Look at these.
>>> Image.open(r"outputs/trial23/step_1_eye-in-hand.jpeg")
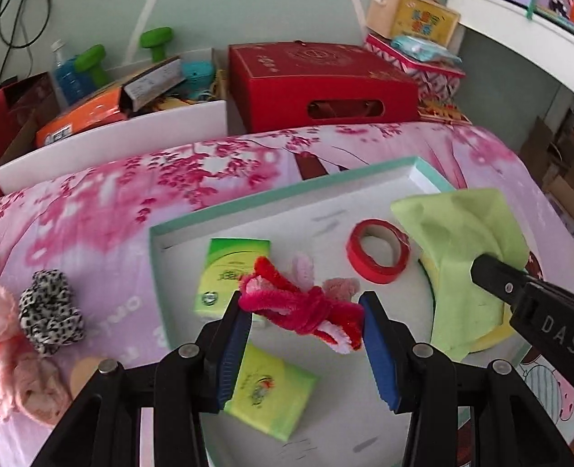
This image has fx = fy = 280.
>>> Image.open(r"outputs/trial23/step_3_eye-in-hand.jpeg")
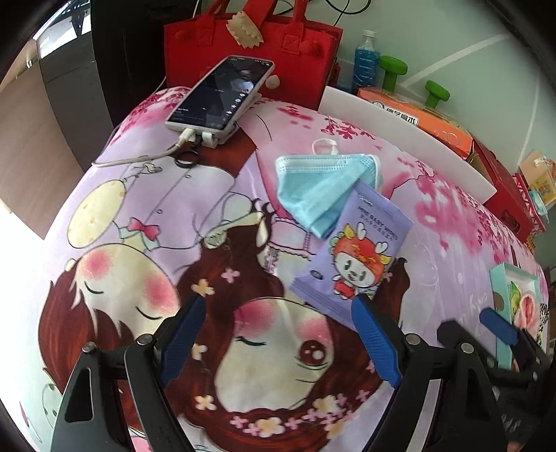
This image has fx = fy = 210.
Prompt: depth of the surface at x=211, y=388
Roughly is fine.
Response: Maybe 108 mm.

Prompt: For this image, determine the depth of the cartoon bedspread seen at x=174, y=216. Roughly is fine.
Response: 145 mm from the camera.

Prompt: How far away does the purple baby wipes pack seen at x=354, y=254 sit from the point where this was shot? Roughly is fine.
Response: 141 mm or so.

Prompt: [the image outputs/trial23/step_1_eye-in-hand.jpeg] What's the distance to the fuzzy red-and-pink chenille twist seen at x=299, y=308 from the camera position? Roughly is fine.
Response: Its depth is about 107 mm.

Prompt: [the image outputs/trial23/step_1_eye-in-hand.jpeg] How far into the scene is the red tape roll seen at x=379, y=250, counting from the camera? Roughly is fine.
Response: It's roughly 242 mm from the lens.

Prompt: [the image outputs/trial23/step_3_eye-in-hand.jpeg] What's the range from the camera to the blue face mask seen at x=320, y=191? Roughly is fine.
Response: Somewhere near 159 mm.

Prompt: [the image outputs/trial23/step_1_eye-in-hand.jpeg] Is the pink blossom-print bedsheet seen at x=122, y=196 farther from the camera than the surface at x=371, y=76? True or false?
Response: false

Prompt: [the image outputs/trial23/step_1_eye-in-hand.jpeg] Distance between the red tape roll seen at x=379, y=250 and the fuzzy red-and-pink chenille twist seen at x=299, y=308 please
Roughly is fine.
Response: The distance is about 156 mm.

